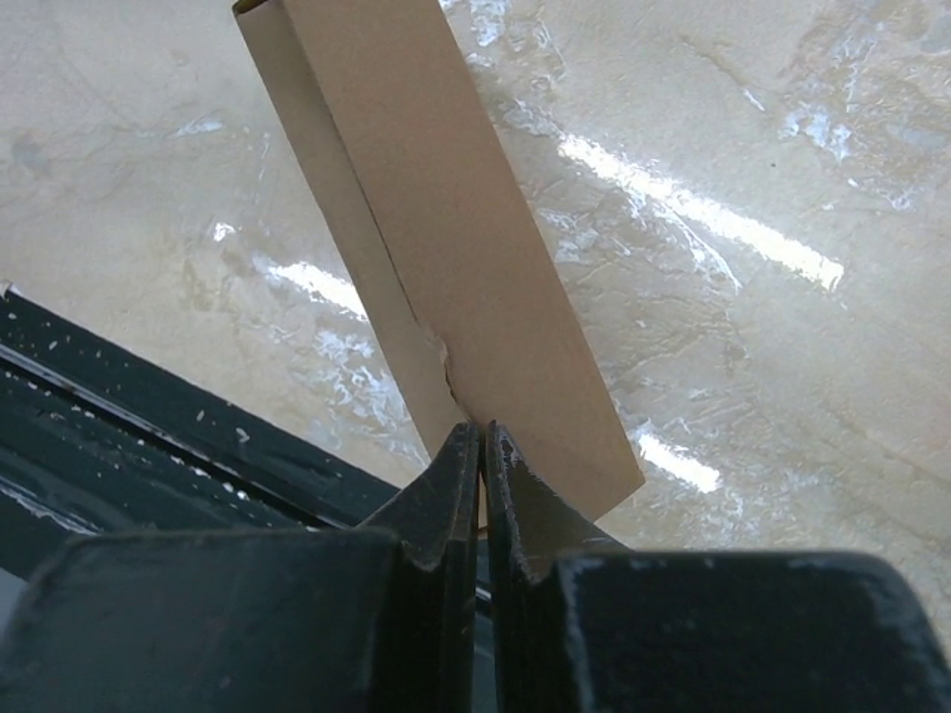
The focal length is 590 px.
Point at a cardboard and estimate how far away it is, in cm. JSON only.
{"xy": [404, 164], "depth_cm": 15.7}
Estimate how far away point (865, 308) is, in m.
0.246
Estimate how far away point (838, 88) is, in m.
0.232
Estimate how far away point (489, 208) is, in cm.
16.1
